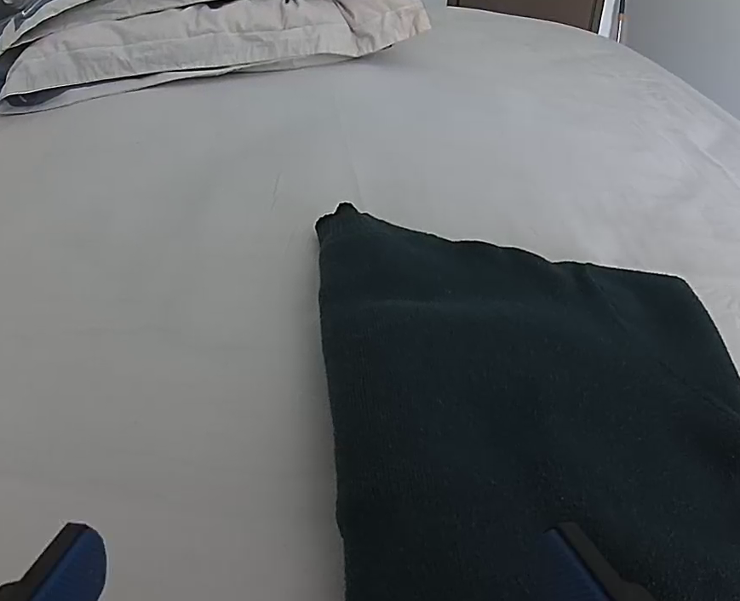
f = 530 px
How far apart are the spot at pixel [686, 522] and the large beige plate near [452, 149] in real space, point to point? Large beige plate not found
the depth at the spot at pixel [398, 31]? 0.736 metres
